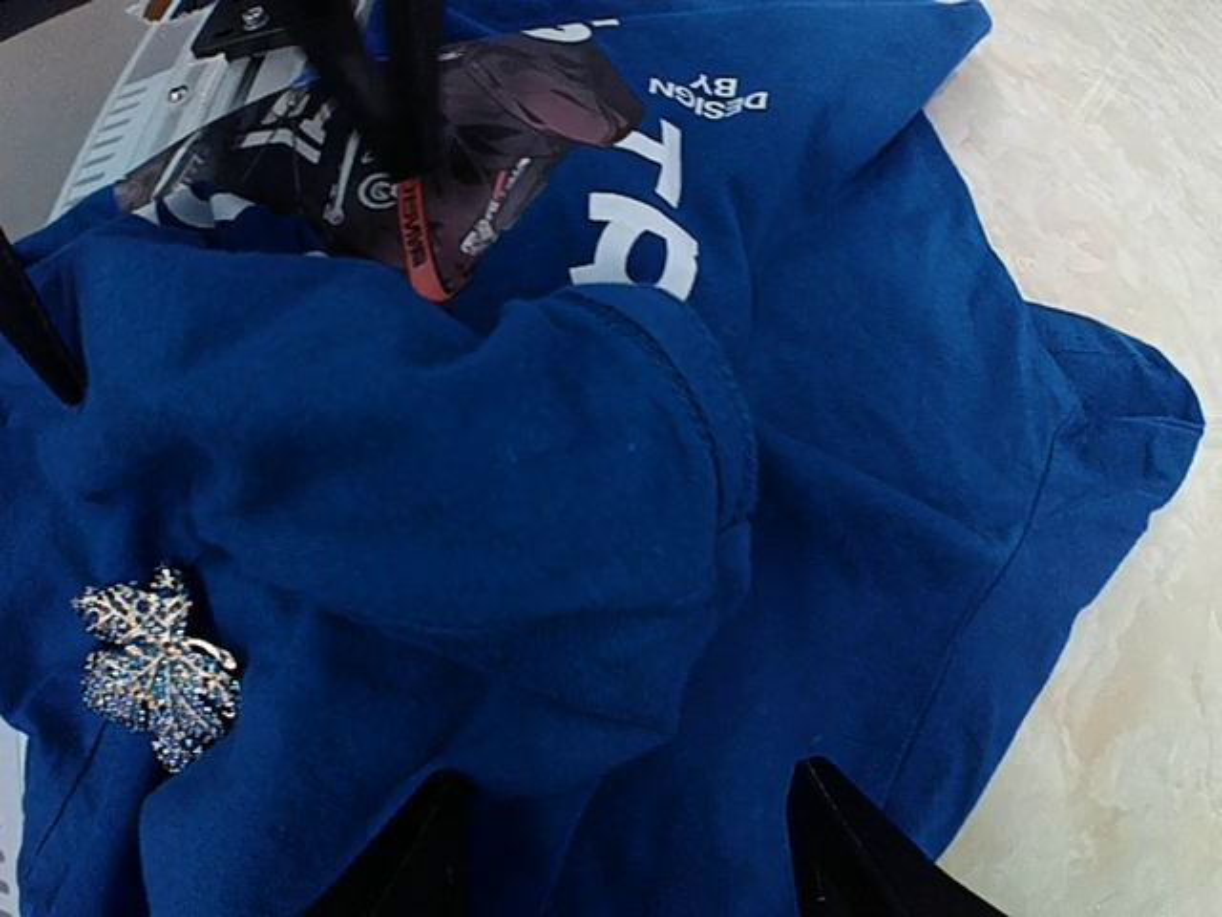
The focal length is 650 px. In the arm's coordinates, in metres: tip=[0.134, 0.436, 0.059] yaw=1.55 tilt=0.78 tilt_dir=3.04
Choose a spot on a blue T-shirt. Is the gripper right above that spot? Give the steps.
Blue T-shirt: pixel (917, 383)
Spot straight below the gripper: (608, 765)
Gap right in the image ≈ 0.082 m
Gap up in the image ≈ 0.090 m
Image right, in the arm's axes = (cos(yaw), sin(yaw)) = (cos(1.55), sin(1.55)) = (0.021, 1.000)
Image up, in the arm's axes = (-sin(yaw), cos(yaw)) = (-1.000, 0.021)
Move = gap right × image right + gap up × image up = 0.082 × (0.021, 1.000) + 0.090 × (-1.000, 0.021) = (-0.088, 0.084) m
New position = tip + move = (0.134, 0.436) + (-0.088, 0.084) = (0.046, 0.520) m
Distance to move = √((-0.088)² + 0.084²) = 0.122 m
Lined up (within 0.02 m)? 0.122 ≥ 0.02, so no
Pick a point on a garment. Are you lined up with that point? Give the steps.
Garment: pixel (860, 383)
Spot straight below the gripper: (608, 765)
Gap right in the image ≈ 0.065 m
Gap up in the image ≈ 0.089 m
Image right, in the arm's axes = (cos(yaw), sin(yaw)) = (cos(1.55), sin(1.55)) = (0.021, 1.000)
Image up, in the arm's axes = (-sin(yaw), cos(yaw)) = (-1.000, 0.021)
Move = gap right × image right + gap up × image up = 0.065 × (0.021, 1.000) + 0.089 × (-1.000, 0.021) = (-0.088, 0.067) m
New position = tip + move = (0.134, 0.436) + (-0.088, 0.067) = (0.046, 0.503) m
Distance to move = √((-0.088)² + 0.067²) = 0.111 m
Lined up (within 0.02 m)? 0.111 ≥ 0.02, so no
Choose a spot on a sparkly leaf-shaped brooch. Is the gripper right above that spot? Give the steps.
Sparkly leaf-shaped brooch: pixel (159, 669)
Spot straight below the gripper: (608, 765)
Gap right in the image ≈ -0.086 m
Gap up in the image ≈ 0.015 m
Image right, in the arm's axes = (cos(yaw), sin(yaw)) = (cos(1.55), sin(1.55)) = (0.021, 1.000)
Image up, in the arm's axes = (-sin(yaw), cos(yaw)) = (-1.000, 0.021)
Move = gap right × image right + gap up × image up = -0.086 × (0.021, 1.000) + 0.015 × (-1.000, 0.021) = (-0.017, -0.086) m
New position = tip + move = (0.134, 0.436) + (-0.017, -0.086) = (0.117, 0.350) m
Distance to move = √((-0.017)² + (-0.086)²) = 0.088 m
Lined up (within 0.02 m)? 0.088 ≥ 0.02, so no
